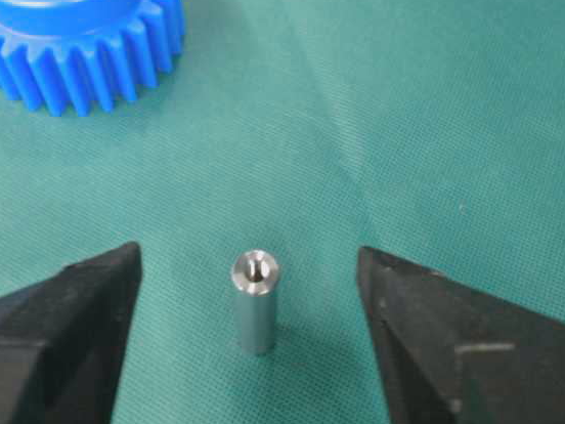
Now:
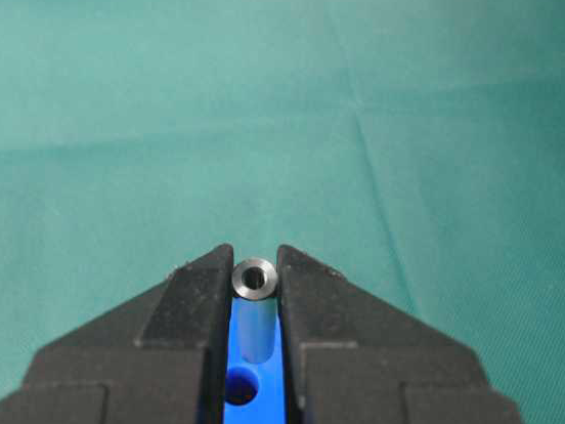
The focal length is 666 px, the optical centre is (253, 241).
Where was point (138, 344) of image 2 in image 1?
on the gripper
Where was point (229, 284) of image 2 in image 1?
on the gripper
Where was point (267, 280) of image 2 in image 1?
moved
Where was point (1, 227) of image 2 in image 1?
out of view
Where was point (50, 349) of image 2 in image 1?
on the gripper
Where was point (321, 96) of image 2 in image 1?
out of view
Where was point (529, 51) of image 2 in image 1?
out of view
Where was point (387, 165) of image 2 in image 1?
out of view
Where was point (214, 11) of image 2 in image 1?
out of view
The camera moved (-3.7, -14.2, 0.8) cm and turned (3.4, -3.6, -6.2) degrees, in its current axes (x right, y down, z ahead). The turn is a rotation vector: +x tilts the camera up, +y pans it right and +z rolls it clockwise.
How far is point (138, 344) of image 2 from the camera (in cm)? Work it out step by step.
In image 1: it moves with the camera, so can't triangulate
Depth by eye ≈ 9.6 cm
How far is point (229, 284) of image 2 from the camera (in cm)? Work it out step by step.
In image 1: it moves with the camera, so can't triangulate
Depth by eye ≈ 14.1 cm
